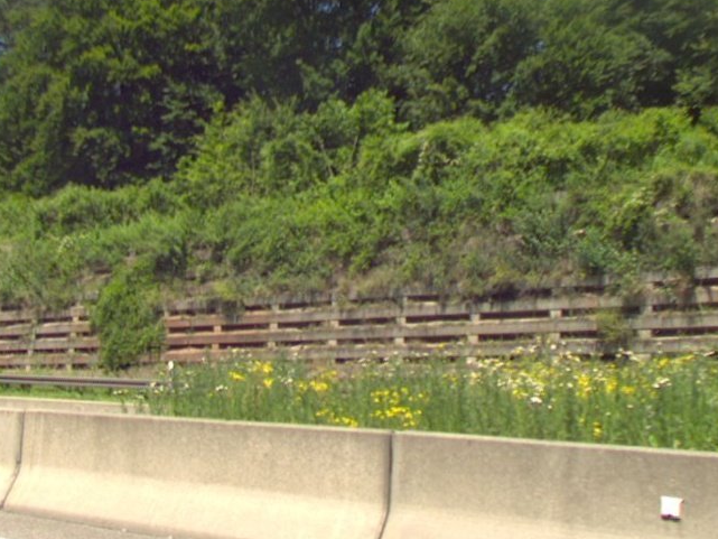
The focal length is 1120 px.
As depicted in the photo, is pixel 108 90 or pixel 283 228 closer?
pixel 283 228

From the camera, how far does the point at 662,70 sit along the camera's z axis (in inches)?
2152

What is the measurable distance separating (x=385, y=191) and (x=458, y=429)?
93.7 feet

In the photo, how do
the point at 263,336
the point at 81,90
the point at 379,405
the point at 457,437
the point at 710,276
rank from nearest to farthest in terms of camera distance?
the point at 457,437, the point at 379,405, the point at 710,276, the point at 263,336, the point at 81,90

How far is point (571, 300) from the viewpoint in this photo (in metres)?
30.9

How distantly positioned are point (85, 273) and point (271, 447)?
3577 centimetres

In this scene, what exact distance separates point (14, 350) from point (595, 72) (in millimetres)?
27855

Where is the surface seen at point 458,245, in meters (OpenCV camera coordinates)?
(2.77, -0.67, 33.33)

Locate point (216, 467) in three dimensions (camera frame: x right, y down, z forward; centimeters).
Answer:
(-99, 133, 762)

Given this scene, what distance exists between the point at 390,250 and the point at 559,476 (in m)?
28.5

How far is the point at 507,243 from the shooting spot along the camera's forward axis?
32.7m

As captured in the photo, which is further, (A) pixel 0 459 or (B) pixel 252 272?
(B) pixel 252 272

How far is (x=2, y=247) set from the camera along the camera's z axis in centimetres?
4538

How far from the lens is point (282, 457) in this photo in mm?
7371

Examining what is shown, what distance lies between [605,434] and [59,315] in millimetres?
37549

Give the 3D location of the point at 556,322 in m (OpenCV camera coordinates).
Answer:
(5.15, 1.40, 31.06)

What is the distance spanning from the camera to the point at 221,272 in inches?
1508

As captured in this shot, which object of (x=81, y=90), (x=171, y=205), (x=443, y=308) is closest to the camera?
(x=443, y=308)

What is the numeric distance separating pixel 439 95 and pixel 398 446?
46.4 m

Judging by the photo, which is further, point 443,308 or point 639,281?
point 443,308

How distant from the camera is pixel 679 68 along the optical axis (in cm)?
5507

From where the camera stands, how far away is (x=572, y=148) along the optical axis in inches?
1267

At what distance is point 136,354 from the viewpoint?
39192 mm
